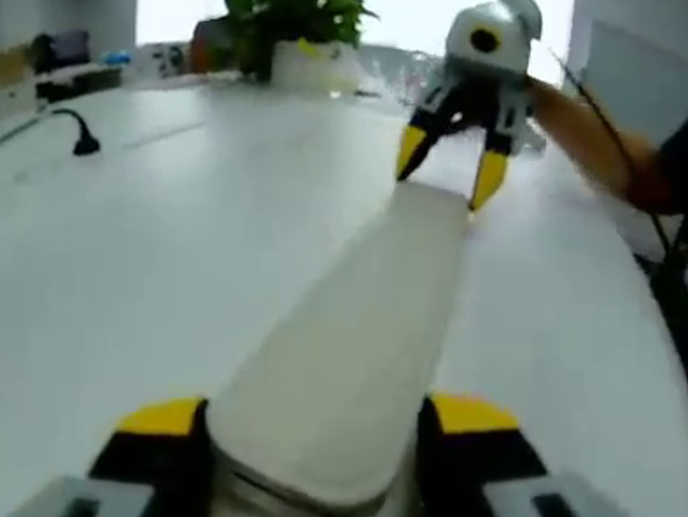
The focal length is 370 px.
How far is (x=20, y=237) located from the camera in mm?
190

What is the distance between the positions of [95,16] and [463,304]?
5479 mm

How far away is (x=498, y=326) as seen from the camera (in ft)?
0.615

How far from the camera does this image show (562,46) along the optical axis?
1.869 meters

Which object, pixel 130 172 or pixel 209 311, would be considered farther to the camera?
pixel 130 172

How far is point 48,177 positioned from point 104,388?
0.294 m

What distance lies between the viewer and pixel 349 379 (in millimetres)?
106

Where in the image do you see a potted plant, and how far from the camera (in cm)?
(293, 9), 78.1 cm

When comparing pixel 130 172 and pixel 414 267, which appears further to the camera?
pixel 130 172

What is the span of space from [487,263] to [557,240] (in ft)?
0.359

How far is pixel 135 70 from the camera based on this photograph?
2781 millimetres

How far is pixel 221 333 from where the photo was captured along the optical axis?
0.159m

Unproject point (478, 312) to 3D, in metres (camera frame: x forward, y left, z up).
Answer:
(0.196, -0.076, -0.031)

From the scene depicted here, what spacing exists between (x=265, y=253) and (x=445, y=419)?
0.513ft

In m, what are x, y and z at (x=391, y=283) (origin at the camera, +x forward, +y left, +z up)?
(0.156, -0.020, -0.011)

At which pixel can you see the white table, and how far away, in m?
[11,332], 0.125 m

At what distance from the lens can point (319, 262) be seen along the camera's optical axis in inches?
8.70

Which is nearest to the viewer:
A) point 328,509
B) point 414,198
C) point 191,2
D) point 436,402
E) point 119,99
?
point 328,509

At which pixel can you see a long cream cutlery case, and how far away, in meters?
(352, 332), 0.125 meters

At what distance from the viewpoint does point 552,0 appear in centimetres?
174.0
